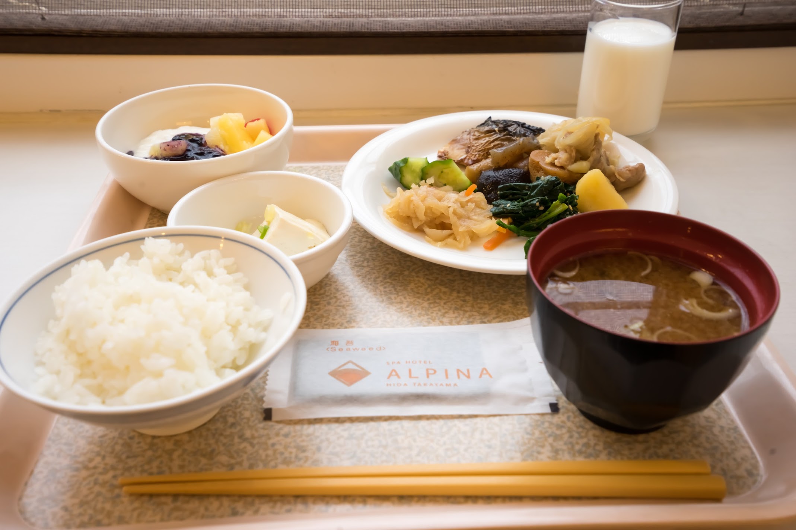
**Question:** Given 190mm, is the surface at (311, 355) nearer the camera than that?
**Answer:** No

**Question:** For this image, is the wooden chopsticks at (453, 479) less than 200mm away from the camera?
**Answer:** No

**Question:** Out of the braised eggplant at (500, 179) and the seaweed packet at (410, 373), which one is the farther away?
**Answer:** braised eggplant

